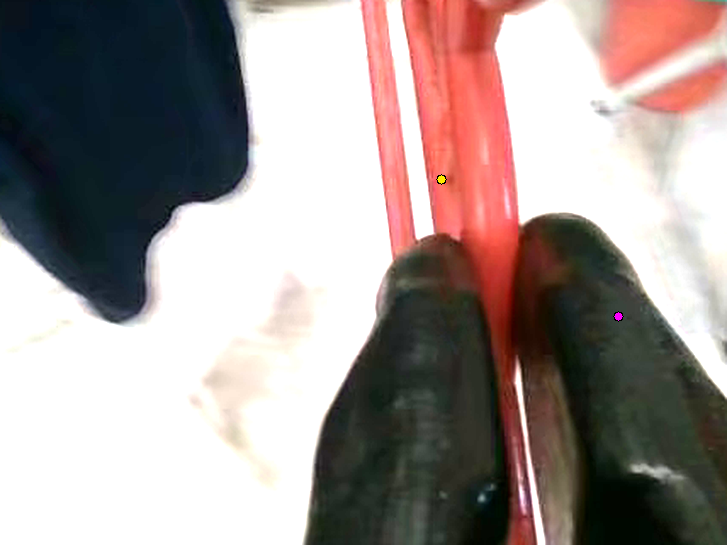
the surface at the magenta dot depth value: 2.7 inches
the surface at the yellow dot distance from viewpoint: 4.4 inches
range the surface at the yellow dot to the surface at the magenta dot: 2.0 inches
